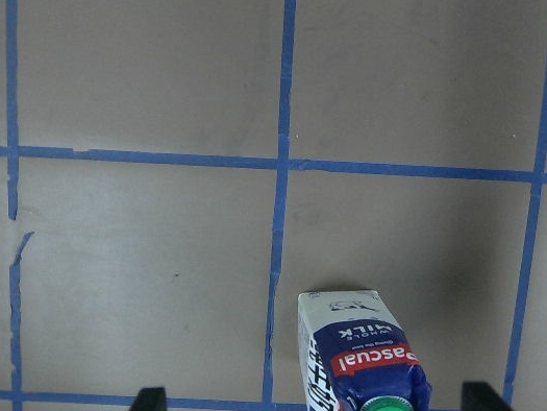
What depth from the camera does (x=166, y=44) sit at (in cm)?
43.2

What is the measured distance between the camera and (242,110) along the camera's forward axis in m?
0.440

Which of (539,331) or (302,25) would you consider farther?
(539,331)

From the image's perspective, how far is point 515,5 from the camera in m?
0.431

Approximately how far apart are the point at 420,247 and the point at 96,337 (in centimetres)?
32.2

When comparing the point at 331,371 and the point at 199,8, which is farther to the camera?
the point at 199,8

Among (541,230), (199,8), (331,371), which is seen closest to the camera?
(331,371)

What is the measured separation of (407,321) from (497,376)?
0.108m

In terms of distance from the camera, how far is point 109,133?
0.441 metres

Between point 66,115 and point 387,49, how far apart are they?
0.293 meters

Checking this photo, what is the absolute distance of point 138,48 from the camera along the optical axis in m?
0.432

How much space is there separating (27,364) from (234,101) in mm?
323

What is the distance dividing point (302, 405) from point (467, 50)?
0.368 metres

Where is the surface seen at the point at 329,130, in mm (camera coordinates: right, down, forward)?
(51, -68, 443)

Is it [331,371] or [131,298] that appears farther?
[131,298]

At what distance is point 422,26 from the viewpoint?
432mm

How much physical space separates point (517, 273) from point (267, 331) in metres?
0.246

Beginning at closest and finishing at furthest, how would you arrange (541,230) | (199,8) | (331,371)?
1. (331,371)
2. (199,8)
3. (541,230)

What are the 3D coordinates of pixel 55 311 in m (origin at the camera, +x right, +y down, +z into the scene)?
(-0.208, 0.101, 0.461)

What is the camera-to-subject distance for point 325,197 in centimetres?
45.1

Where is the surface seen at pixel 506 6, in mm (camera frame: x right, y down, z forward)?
(206, -175, 431)

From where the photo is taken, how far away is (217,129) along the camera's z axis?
441 mm

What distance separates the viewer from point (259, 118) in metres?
0.441
